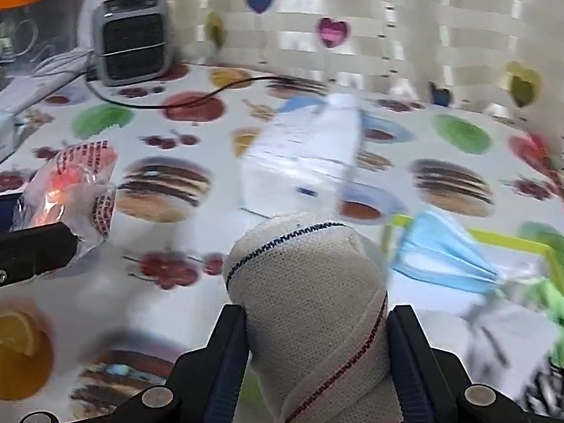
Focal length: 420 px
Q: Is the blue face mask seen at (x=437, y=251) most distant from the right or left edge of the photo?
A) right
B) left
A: B
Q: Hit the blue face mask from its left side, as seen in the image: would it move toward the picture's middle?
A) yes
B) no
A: B
